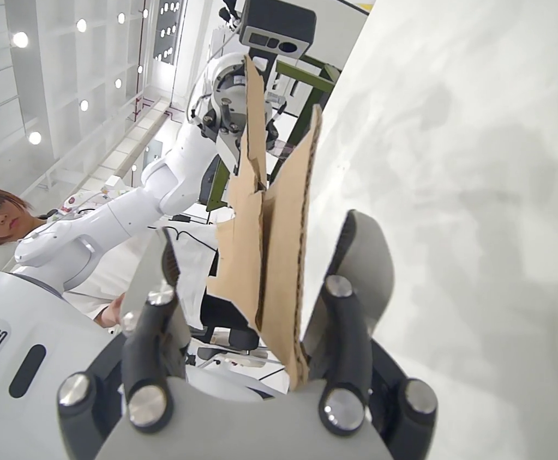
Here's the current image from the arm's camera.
How far is it from point (x=86, y=211) over to point (x=199, y=319)? Measure in centimetres. Roughly is fine. Just the number.
=> 51
how far is point (x=30, y=218) from point (x=399, y=6) in real life
Measure in centimetres. Roughly is fine. Just the number.
=> 104
What's the range from the camera to point (x=30, y=218)? Measure in centimetres. Roughly is fine. Just the number.
=> 70
Is it point (x=1, y=146) or point (x=86, y=211) that's farther from the camera?
=> point (x=1, y=146)
How much is the distance from point (x=478, y=383) to point (x=1, y=146)? Measure in centimetres. Roughly is fine. Just the number.
=> 570
What's the depth of point (x=199, y=319) in this frame? Measure in centimetres. Roughly is fine. Just the number.
=> 81
From the camera's point of view, how much farther is point (x=177, y=44) than point (x=399, y=6)? Measure in centimetres. Roughly is fine. Just the number.
=> 472
